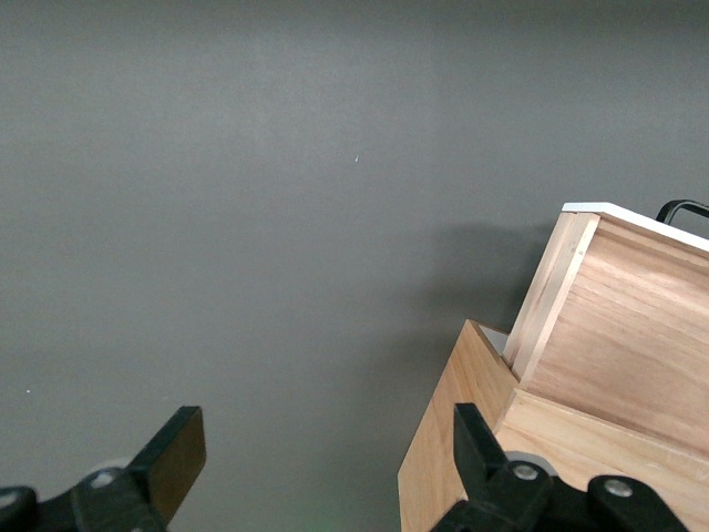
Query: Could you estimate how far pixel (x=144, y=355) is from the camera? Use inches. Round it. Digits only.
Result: 24
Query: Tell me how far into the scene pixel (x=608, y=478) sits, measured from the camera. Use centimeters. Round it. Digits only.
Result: 10
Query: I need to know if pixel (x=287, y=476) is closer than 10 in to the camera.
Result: no
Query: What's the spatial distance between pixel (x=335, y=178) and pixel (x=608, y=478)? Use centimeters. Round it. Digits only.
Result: 48
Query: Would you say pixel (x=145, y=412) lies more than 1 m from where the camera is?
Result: no
